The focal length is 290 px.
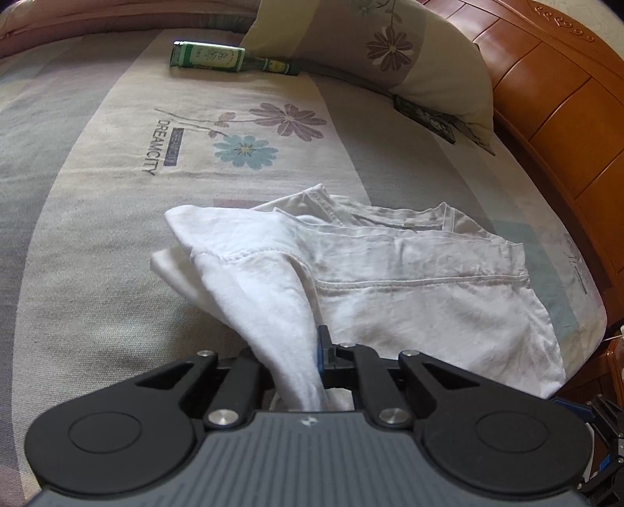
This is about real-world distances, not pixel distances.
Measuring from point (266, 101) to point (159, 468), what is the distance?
0.447 m

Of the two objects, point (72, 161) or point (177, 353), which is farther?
point (72, 161)

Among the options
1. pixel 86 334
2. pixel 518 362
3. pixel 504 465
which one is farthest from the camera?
pixel 518 362

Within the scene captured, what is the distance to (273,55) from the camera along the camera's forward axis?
0.453 metres

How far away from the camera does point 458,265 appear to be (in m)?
0.296

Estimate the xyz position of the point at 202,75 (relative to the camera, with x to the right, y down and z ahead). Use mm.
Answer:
(-176, -310, 383)

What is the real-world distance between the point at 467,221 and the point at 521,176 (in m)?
0.517

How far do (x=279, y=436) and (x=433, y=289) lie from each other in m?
0.250

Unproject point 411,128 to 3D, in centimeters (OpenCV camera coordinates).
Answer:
(20.0, -26.1, 49.9)

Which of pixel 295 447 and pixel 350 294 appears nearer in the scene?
pixel 295 447

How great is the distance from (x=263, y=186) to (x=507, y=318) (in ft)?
1.026

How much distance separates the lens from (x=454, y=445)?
46mm

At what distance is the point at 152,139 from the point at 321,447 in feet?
1.087

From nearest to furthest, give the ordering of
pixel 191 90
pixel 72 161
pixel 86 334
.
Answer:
pixel 86 334
pixel 72 161
pixel 191 90

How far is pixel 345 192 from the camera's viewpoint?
12.55 inches

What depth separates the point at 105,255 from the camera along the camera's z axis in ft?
0.614

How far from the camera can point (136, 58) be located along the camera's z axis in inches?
14.55

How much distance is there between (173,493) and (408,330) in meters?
0.223

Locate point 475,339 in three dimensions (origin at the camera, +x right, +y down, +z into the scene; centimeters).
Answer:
(16.6, 7.7, 24.9)

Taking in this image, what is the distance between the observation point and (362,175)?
346 millimetres

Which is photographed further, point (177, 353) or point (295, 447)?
point (177, 353)

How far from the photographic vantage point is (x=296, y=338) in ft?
0.350

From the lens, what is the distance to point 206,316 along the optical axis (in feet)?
0.634
